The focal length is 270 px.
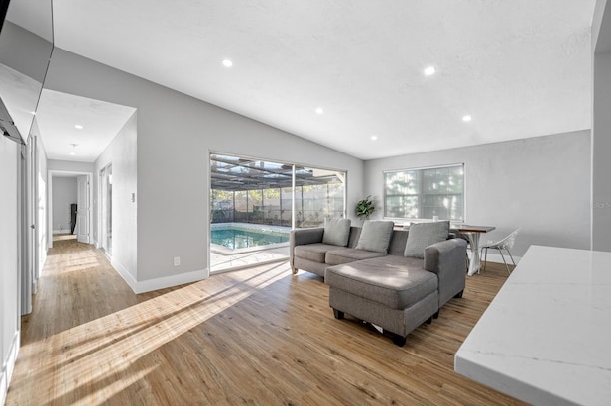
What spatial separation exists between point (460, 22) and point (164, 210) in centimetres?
378

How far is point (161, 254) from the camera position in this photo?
3537 mm

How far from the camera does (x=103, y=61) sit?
3.09m

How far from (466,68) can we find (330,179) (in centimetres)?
381

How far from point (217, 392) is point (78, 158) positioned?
7.53 m

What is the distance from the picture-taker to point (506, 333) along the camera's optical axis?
498 millimetres

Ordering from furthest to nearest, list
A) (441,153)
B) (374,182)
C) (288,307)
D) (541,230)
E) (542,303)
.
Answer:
(374,182), (441,153), (541,230), (288,307), (542,303)

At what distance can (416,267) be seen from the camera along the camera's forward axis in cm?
273

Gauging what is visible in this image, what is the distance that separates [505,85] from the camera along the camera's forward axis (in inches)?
123

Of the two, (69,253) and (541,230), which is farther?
(69,253)

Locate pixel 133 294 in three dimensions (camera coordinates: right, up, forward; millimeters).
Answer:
(-2132, -1138, 3318)

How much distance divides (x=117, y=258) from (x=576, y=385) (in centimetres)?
525

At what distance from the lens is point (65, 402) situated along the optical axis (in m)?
1.58

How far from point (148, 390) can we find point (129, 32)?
3.01 metres

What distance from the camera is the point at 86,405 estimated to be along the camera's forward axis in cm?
156

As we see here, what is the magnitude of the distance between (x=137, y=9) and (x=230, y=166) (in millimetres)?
2468

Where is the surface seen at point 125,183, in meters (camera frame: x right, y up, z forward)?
(-2.61, 0.28, 3.90)

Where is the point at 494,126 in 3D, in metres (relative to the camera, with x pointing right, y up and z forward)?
(2.96, 1.20, 4.27)

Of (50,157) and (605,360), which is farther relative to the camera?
(50,157)

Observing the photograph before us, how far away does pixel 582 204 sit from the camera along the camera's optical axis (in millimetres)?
4229

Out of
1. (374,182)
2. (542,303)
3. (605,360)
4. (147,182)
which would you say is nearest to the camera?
(605,360)

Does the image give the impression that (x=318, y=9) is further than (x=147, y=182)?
No

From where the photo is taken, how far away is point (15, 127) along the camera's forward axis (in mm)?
1571
